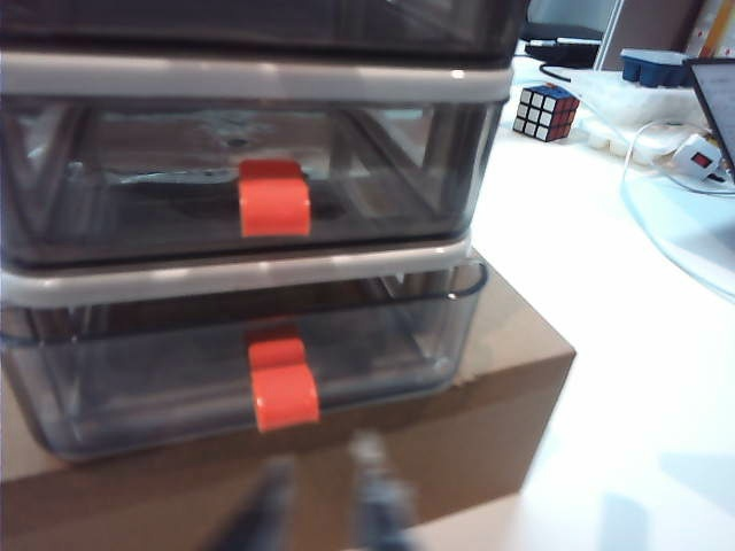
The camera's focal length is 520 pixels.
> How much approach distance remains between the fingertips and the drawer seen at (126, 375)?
5.4 centimetres.
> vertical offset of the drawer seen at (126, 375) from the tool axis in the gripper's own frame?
2.0 centimetres down.
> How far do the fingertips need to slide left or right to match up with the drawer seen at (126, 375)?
6.4 centimetres left.
